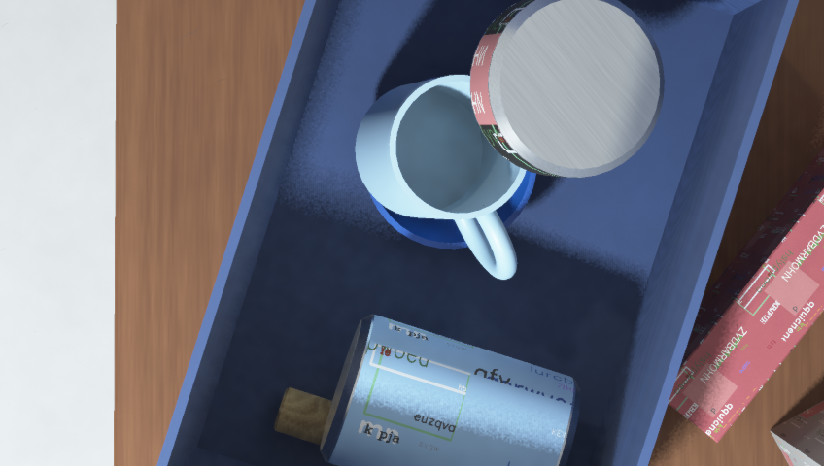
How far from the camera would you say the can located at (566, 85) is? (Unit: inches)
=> Roughly 37.2 inches
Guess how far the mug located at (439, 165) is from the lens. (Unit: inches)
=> Roughly 41.1 inches
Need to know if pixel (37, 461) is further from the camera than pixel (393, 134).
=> Yes
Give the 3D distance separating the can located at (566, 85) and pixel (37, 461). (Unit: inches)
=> Roughly 33.6 inches
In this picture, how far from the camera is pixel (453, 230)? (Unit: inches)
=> Roughly 41.5 inches
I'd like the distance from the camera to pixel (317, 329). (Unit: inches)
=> Roughly 41.9 inches
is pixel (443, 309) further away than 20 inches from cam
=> Yes
